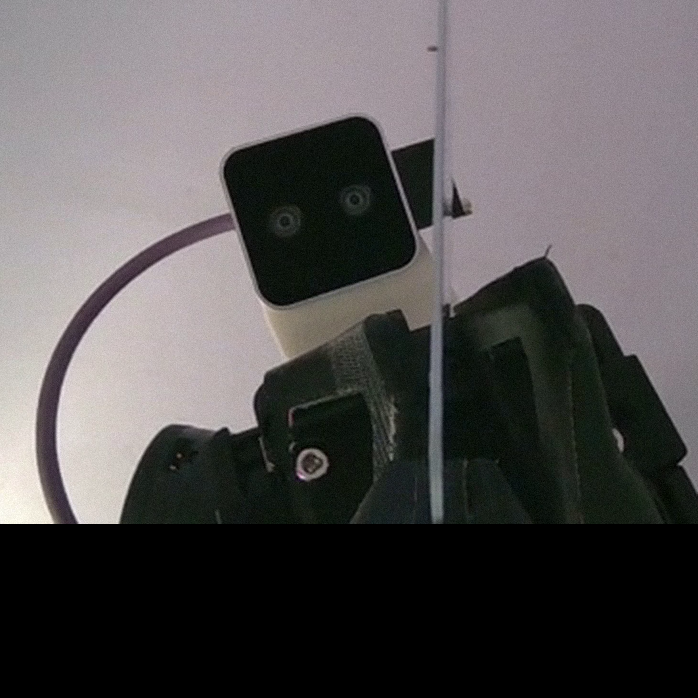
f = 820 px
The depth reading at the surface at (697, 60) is 68.0 cm.
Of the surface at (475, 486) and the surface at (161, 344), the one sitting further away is the surface at (161, 344).
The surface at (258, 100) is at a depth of 74.1 cm.
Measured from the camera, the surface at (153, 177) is 75.7 cm away.
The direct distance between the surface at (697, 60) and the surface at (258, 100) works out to 38.9 cm.
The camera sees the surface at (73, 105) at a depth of 76.9 cm.
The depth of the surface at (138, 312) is 75.4 cm.
